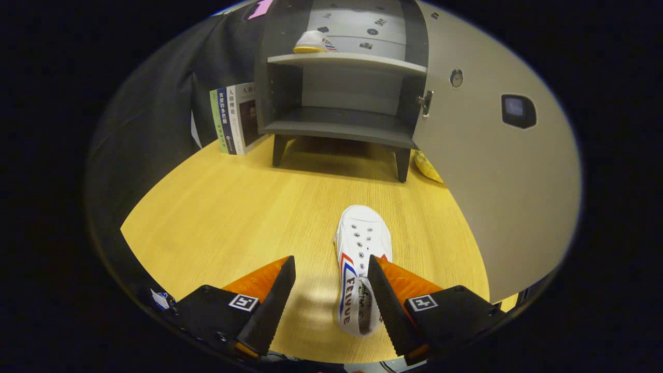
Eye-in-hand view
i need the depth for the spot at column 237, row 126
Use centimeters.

About 38.8 cm.

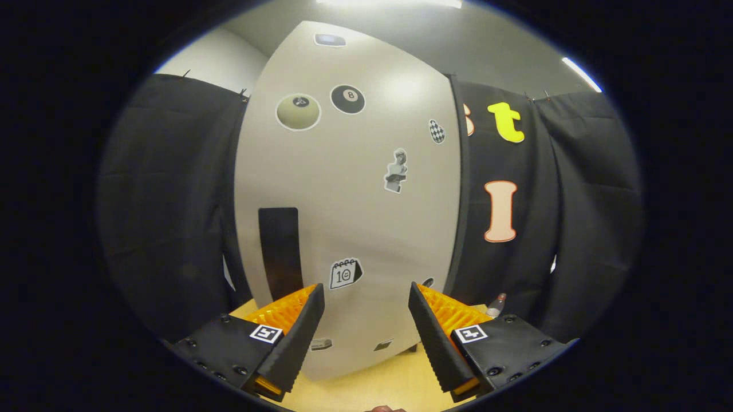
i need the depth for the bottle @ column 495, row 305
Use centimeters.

About 50.5 cm.

